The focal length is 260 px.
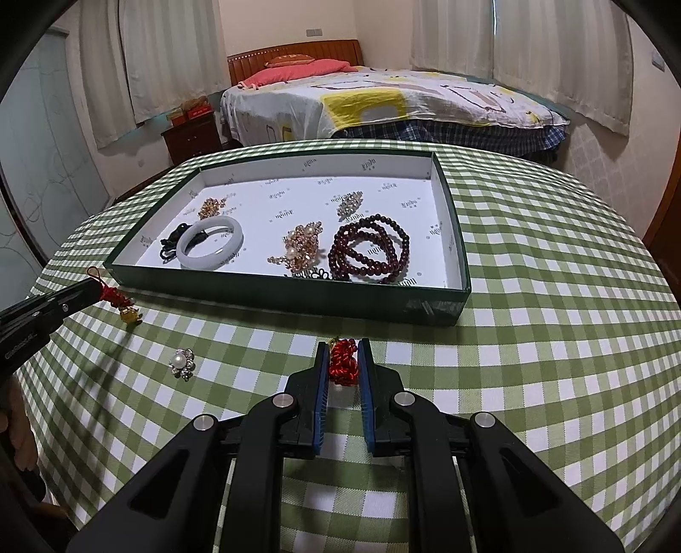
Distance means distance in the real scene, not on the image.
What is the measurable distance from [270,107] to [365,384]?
0.917 metres

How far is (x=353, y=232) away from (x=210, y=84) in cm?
244.5

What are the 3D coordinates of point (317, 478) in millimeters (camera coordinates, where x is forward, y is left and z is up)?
(103, 13, -96)

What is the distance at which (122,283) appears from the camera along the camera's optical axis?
0.676 feet

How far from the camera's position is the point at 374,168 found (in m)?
0.290

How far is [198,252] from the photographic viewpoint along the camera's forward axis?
0.230 m

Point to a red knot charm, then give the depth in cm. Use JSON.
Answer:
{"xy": [343, 362], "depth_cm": 11.5}

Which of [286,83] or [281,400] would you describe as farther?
[286,83]

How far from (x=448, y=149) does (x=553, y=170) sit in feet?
0.782

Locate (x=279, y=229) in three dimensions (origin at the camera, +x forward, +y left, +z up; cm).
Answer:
(23.8, 6.1, 5.2)

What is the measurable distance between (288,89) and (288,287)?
2.561 ft

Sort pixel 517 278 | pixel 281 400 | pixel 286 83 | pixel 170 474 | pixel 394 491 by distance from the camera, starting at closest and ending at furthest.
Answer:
pixel 170 474 < pixel 281 400 < pixel 394 491 < pixel 517 278 < pixel 286 83

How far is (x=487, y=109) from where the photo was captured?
0.652 meters

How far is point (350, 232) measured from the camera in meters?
0.206

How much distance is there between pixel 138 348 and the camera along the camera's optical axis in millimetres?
160

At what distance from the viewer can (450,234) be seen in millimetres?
181

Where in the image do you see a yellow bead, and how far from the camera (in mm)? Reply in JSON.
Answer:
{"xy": [129, 316], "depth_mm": 163}

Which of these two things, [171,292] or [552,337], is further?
[171,292]

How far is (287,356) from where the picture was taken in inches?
5.99
